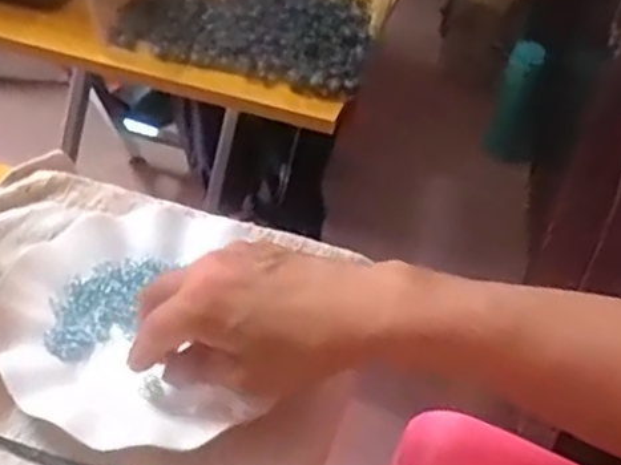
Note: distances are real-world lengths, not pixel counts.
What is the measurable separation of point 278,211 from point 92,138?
0.423m

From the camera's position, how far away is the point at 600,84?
151.6 cm

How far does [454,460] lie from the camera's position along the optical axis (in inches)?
18.74

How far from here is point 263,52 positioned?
773 mm

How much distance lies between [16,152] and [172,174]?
51.4cm

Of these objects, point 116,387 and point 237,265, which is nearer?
point 237,265

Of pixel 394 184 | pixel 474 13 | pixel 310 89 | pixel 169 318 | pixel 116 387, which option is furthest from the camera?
pixel 474 13

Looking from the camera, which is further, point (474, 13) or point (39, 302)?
point (474, 13)

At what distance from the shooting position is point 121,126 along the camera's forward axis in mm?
1368

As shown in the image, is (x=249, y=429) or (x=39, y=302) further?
(x=39, y=302)

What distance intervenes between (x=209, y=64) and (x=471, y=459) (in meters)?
0.449

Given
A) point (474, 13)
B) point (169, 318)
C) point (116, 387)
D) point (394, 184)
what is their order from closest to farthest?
point (169, 318), point (116, 387), point (394, 184), point (474, 13)

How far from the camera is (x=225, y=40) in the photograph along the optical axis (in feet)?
2.624

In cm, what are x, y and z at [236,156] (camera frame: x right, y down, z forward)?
(-10.6, -10.7, 116.2)

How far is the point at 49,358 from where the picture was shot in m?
0.479

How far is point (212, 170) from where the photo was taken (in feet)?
3.877

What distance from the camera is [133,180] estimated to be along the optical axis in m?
1.455

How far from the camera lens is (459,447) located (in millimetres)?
474

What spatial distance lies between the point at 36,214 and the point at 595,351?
1.204ft

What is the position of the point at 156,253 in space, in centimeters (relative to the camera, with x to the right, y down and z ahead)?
(-10.4, 1.4, 55.2)

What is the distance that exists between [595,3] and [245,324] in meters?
1.336

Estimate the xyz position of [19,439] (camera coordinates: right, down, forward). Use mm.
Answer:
(-159, 112, 447)

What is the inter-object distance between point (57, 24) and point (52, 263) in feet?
1.203
